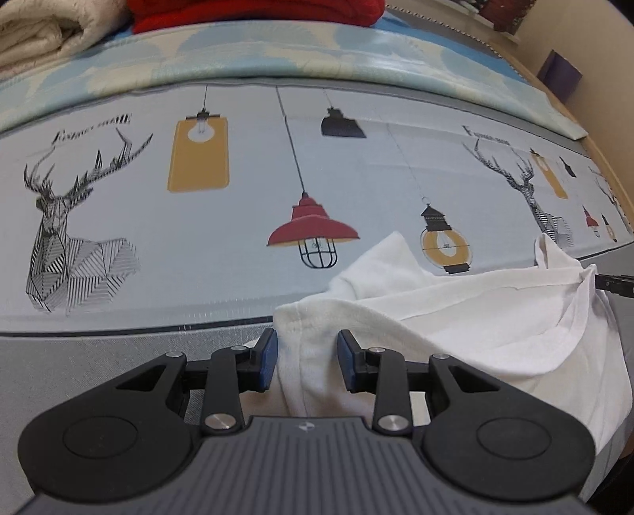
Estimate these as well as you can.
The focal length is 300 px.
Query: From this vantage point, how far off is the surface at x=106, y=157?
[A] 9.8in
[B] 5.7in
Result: A
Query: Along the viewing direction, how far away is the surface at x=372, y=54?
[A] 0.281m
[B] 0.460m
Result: B
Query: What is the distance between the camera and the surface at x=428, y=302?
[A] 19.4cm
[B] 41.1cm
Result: A
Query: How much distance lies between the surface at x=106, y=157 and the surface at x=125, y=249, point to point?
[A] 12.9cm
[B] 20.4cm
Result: A
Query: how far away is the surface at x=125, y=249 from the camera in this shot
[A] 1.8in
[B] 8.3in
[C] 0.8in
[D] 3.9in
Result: B
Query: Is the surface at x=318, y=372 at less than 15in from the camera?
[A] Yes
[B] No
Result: A
